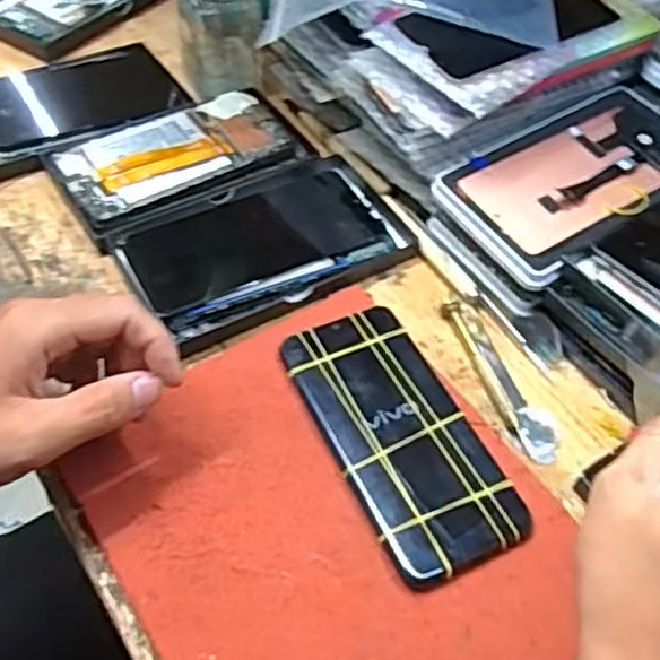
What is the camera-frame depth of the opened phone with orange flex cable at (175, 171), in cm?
56.7
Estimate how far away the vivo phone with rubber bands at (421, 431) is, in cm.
43.6
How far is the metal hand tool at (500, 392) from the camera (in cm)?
48.0
